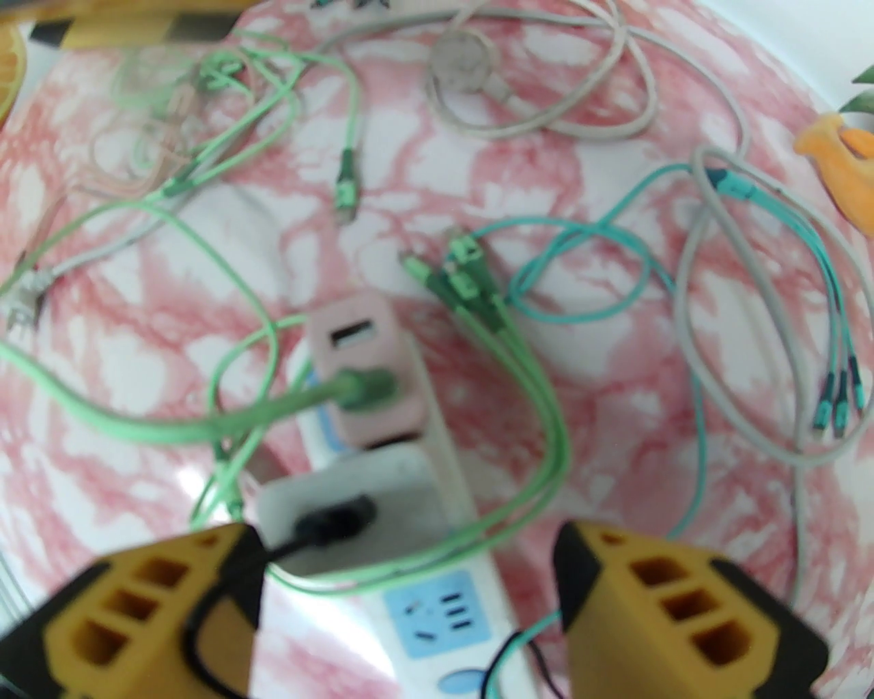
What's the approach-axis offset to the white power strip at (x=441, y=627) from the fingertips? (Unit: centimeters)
1.7cm
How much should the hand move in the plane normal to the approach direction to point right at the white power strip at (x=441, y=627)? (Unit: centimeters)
right 0.9cm and down 7.7cm
